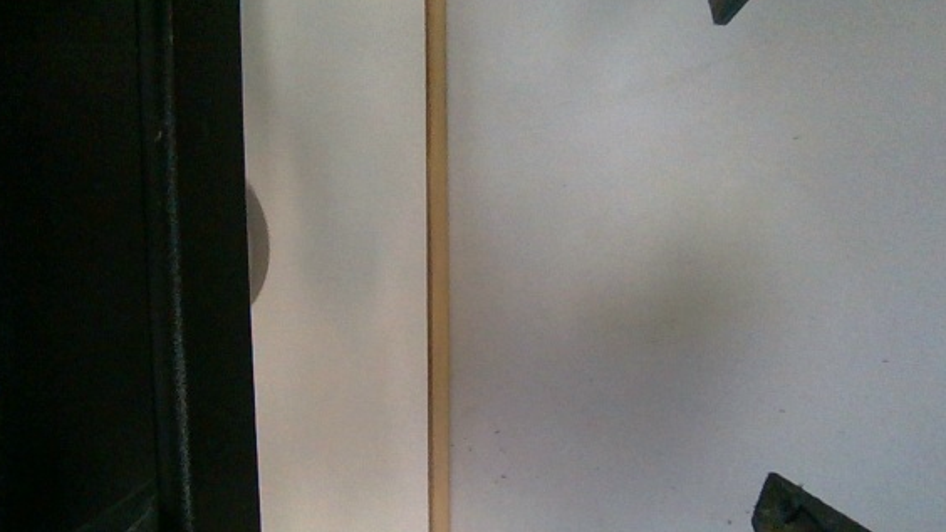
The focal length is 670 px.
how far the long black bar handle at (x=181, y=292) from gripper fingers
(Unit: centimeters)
5.1 centimeters.

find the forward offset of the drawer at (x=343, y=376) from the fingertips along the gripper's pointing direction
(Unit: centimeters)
8.6 centimeters.

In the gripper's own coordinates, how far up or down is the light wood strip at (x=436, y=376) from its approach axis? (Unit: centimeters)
Down 5.6 centimeters.

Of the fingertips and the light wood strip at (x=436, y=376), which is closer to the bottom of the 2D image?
The fingertips.

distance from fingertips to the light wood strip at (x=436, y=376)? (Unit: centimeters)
13.9 centimeters.

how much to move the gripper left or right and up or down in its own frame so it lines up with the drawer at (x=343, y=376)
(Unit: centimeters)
Left 2.9 centimeters, then down 3.2 centimeters.

